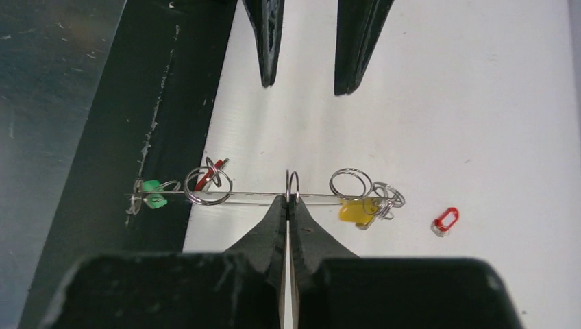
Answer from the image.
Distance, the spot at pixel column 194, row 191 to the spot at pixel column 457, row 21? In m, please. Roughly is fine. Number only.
0.54
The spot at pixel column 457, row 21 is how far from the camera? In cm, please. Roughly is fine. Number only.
53
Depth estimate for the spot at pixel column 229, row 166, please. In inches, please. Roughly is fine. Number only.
14
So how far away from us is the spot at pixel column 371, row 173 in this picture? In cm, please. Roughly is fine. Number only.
42
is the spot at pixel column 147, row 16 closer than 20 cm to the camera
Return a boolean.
false
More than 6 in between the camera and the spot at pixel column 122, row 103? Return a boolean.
true
